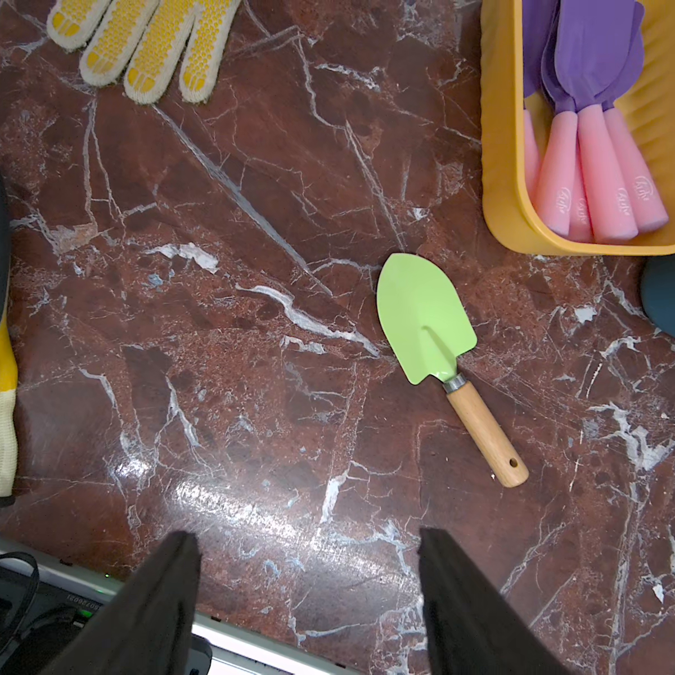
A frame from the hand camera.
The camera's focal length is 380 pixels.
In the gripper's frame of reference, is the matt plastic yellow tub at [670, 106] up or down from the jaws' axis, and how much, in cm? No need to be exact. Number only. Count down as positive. -11
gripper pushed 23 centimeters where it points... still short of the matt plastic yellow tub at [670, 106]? Yes.
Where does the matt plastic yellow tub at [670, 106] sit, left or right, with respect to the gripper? right
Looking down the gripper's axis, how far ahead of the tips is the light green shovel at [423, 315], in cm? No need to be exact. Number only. 22
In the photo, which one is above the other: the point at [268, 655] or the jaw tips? The jaw tips.
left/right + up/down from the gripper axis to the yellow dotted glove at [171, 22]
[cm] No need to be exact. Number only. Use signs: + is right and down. [-10, -16]
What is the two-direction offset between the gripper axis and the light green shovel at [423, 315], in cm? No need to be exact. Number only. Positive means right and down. [10, 4]
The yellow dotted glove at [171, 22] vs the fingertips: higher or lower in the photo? Higher.
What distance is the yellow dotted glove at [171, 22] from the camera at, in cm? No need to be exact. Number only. 29
